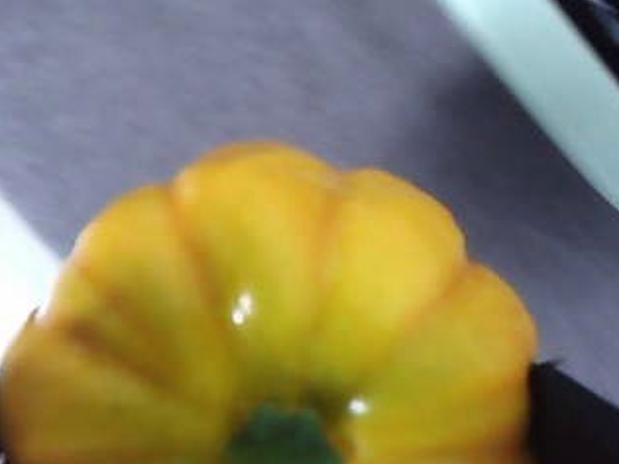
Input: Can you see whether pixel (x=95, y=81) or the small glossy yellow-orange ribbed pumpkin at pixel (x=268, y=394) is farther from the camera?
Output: pixel (x=95, y=81)
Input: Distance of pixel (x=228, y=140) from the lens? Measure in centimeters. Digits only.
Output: 27.9
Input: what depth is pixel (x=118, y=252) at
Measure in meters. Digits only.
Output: 0.108
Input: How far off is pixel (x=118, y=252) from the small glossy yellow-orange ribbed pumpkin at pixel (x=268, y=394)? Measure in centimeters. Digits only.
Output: 2.5
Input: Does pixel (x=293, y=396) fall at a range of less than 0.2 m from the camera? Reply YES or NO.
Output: YES.
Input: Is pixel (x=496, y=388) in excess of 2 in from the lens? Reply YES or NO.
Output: YES.
